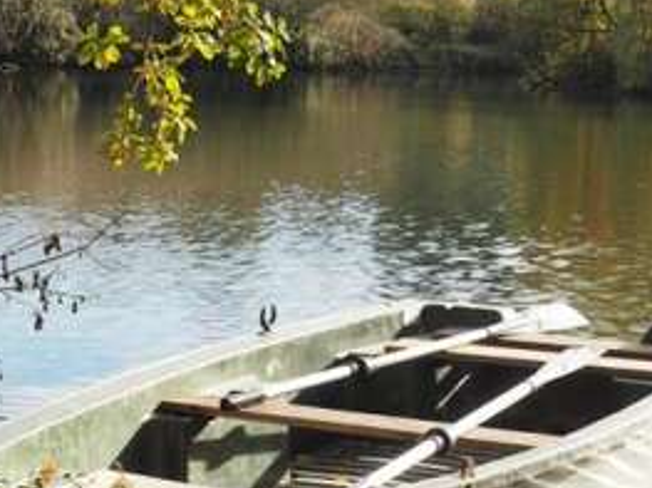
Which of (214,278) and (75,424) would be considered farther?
(214,278)

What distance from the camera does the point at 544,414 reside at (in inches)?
498

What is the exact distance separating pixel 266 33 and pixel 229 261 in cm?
1378

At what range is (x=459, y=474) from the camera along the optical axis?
8755 millimetres

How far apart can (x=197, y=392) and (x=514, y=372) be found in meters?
2.79

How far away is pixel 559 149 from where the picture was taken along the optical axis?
3689 centimetres

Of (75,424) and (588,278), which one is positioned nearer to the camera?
(75,424)

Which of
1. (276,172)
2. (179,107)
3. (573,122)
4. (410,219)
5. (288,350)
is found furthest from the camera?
(573,122)

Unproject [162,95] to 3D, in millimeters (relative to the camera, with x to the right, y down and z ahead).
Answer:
(-721, -658, 8034)

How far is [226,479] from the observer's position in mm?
10512

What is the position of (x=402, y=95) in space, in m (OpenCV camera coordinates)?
(2.39, -4.63, 55.99)

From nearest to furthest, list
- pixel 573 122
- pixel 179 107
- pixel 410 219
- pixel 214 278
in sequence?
1. pixel 179 107
2. pixel 214 278
3. pixel 410 219
4. pixel 573 122

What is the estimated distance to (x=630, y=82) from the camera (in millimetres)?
55251

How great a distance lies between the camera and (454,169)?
3280cm

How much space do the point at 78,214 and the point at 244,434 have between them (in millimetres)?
15126

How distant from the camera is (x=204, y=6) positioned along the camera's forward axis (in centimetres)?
767

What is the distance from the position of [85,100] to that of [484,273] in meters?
32.3

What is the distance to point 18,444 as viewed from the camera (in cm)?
901

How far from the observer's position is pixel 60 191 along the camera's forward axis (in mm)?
28088

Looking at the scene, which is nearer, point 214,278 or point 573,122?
point 214,278

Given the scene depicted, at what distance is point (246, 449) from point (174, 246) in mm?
11756

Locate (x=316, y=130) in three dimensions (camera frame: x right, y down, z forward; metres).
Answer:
(-0.22, -2.64, 41.75)

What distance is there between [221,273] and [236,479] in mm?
9997
